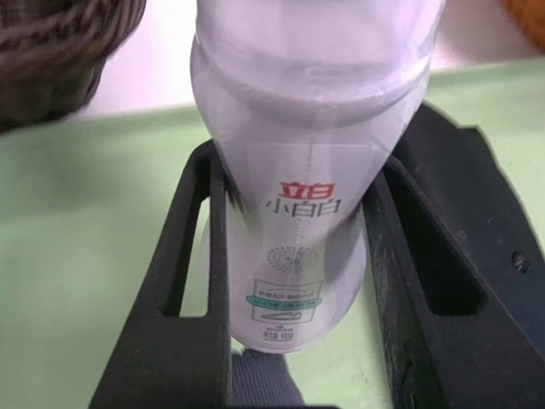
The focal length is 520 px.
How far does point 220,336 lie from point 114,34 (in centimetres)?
11.5

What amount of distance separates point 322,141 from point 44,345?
160mm

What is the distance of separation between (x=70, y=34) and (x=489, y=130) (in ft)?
0.75

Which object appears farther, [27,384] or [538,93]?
[538,93]

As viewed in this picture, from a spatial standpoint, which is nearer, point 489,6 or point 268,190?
point 268,190

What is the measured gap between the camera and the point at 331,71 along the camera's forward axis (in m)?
0.11

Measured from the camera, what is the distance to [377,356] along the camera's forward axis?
23.5 centimetres

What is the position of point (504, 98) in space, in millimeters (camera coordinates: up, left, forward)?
(62, -135, 303)

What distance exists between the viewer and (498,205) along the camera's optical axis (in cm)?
23.5

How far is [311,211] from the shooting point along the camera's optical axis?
0.462ft

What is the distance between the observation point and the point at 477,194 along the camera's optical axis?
234mm

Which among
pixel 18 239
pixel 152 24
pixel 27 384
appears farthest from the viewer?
pixel 152 24

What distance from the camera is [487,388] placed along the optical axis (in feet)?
0.30

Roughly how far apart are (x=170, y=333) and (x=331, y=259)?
70 mm

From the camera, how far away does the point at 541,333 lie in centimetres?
21.3

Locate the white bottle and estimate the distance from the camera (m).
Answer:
(311, 116), 0.116 m

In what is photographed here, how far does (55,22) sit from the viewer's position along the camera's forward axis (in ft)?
0.53

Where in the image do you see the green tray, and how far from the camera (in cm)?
(59,267), 22.8 cm

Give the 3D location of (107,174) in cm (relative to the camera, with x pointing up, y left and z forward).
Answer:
(1.4, 8.0, 24.8)
